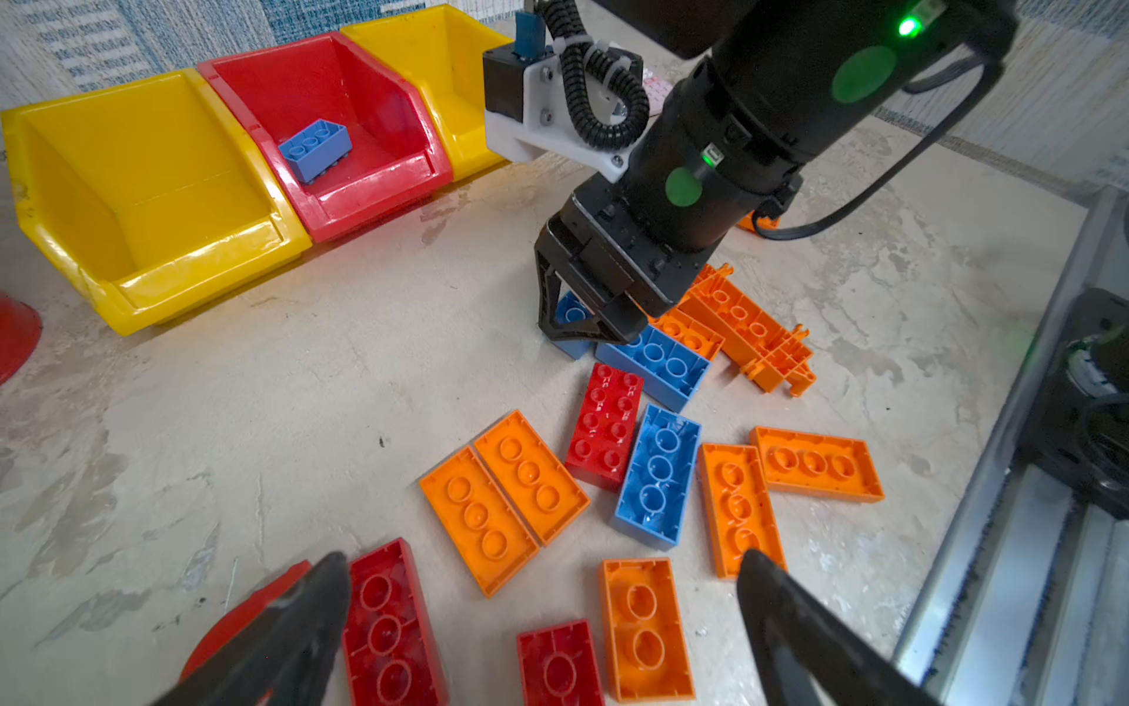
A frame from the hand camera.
Question: Assess: is the blue brick at (x=648, y=518) too wide for a finger spread of 7cm?
a: Yes b: No
Answer: b

Question: With respect to the blue brick at (x=648, y=518), what is the relative position of the orange brick at (x=495, y=545) along the camera's left/right, up/down and forward/back axes?
a: left 7.8cm / down 1.0cm / back 0.5cm b: right 7.8cm / down 1.0cm / back 0.5cm
Answer: a

